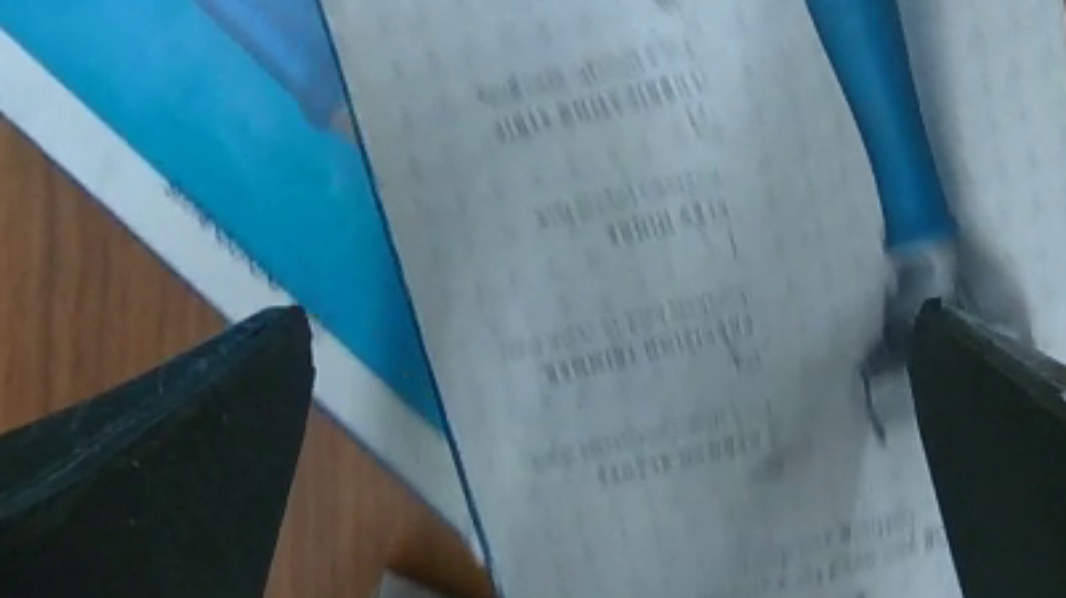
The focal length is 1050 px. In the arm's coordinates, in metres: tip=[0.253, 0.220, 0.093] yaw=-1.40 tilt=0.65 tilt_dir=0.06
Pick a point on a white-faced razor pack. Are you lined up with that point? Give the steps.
White-faced razor pack: at (649, 160)
Spot straight below the gripper: (600, 296)
Offset right in the picture ≈ 0.008 m
Offset up in the picture ≈ 0.021 m
Picture right, in the arm's axes = (cos(yaw), sin(yaw)) = (cos(-1.40), sin(-1.40)) = (0.170, -0.985)
Picture up, in the arm's axes = (-sin(yaw), cos(yaw)) = (0.985, 0.170)
Move = offset right × picture right + offset up × picture up = 0.008 × (0.170, -0.985) + 0.021 × (0.985, 0.170) = (0.022, -0.004) m
Goal = tip + move = (0.253, 0.220) + (0.022, -0.004) = (0.275, 0.216) m
Distance to move = √(0.022² + (-0.004)²) = 0.022 m
Lined up (within 0.02 m)? 0.022 ≥ 0.02, so no
